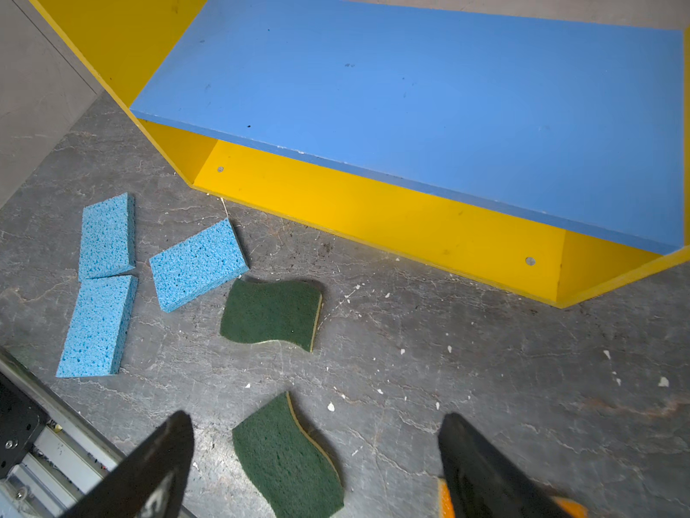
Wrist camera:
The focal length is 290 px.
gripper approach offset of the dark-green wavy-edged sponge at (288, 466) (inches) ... 4.2
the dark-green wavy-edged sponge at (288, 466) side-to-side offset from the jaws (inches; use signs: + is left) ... 1.3
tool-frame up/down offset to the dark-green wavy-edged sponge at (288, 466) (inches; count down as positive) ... 8.2
